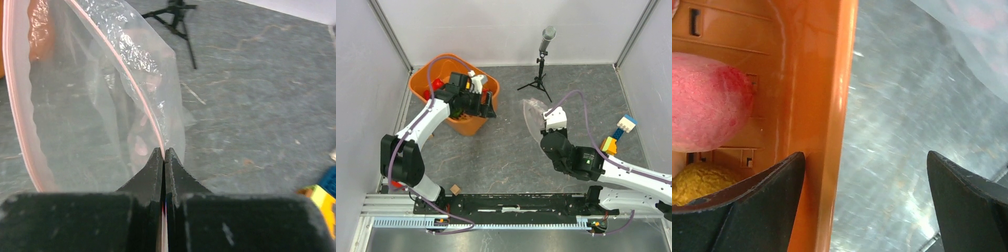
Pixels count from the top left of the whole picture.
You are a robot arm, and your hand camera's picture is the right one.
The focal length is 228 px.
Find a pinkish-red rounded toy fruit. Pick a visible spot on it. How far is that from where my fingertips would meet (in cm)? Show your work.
Where the fingertips would meet: pixel (865, 155), depth ≈ 14.9 cm
Pinkish-red rounded toy fruit: pixel (695, 102), depth ≈ 14.4 cm
Ahead = object depth - fingertip depth = 14.4 - 14.9 = -0.5 cm
Right of the fingertips ≈ -10.9 cm
Down from the fingertips ≈ -3.4 cm
Straight-line distance = √(ahead² + right² + down²) = √((-0.5)² + (-10.9)² + (-3.4)²) = 11.4 cm
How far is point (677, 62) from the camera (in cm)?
14.4
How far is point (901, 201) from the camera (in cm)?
35.3
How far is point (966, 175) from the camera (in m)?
0.099
